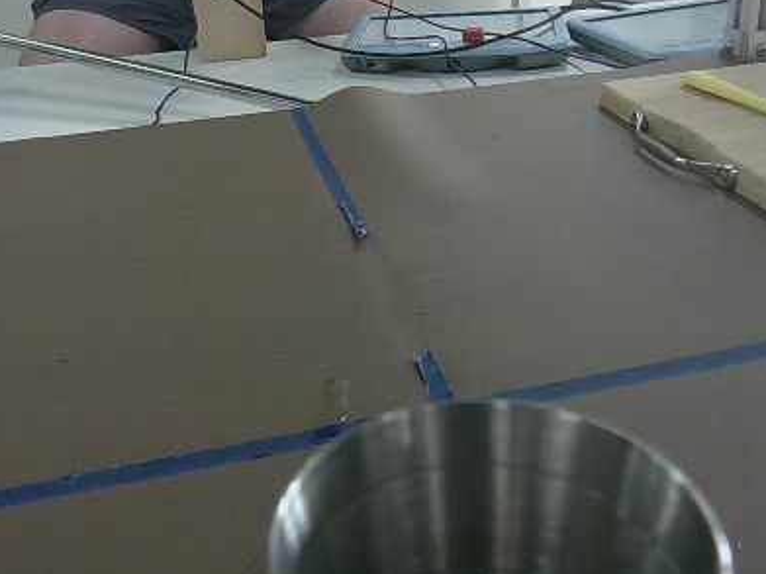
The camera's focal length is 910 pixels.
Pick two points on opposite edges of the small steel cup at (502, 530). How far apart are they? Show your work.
Actual size: about 11.1 cm
Edge pixels: (271, 530), (723, 530)
Size in the image = 723 - 271 = 452 px
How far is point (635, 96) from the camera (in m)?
0.626
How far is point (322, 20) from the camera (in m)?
1.506
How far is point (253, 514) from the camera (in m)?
0.293
